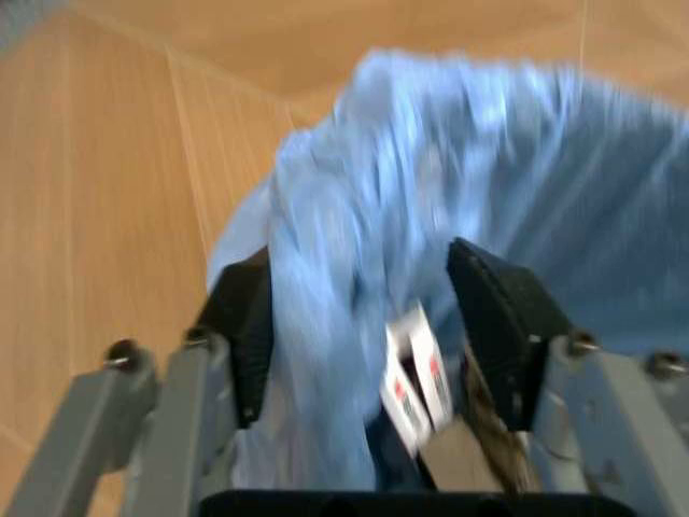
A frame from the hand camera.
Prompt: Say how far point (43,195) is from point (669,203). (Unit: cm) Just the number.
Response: 55.5

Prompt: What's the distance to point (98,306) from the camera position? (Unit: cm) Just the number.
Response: 35.2

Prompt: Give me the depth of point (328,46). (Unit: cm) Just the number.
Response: 56.9

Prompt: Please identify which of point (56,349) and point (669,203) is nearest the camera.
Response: point (669,203)

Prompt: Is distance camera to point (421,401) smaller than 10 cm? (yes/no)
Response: no

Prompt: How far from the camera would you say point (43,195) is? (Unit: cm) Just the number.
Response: 40.0

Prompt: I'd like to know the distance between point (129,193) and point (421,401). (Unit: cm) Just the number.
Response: 38.3

